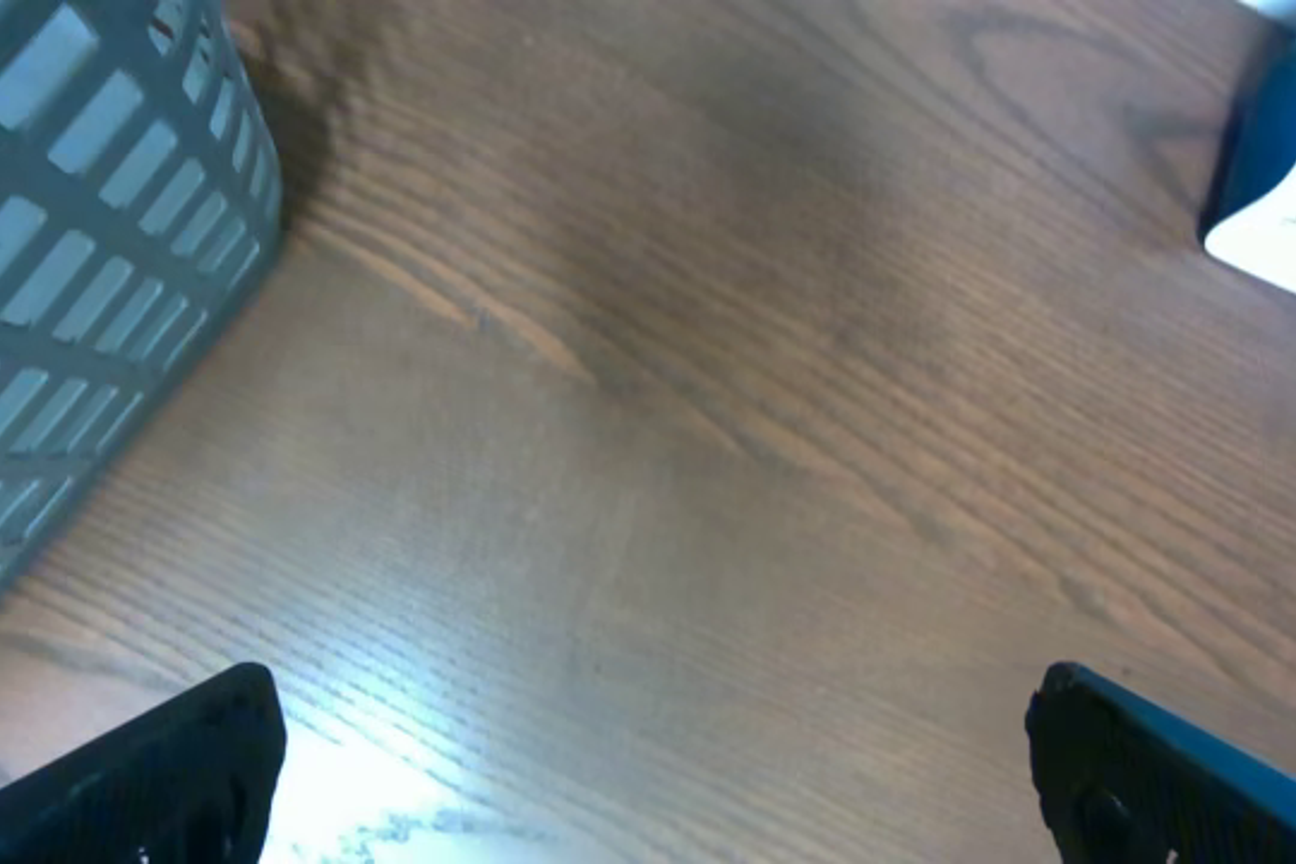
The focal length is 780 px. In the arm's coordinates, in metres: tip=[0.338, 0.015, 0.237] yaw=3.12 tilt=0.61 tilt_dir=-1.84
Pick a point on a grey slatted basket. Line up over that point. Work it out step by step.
Grey slatted basket: pixel (80, 166)
Where the gripper would land: (544, 588)
Gap right in the picture ≈ -0.114 m
Gap up in the picture ≈ 0.102 m
Picture right, in the arm's axes = (cos(yaw), sin(yaw)) = (cos(3.12), sin(3.12)) = (-1.000, 0.022)
Picture up, in the arm's axes = (-sin(yaw), cos(yaw)) = (-0.022, -1.000)
Move = gap right * picture right + gap up * picture up = -0.114 * (-1.000, 0.022) + 0.102 * (-0.022, -1.000) = (0.112, -0.105) m
New position = tip + move = (0.338, 0.015) + (0.112, -0.105) = (0.450, -0.090) m
Distance to move = sqrt(0.112^2 + (-0.105)^2) = 0.154 m
Lined up already (within 0.02 m)? 0.154 >= 0.02, so no
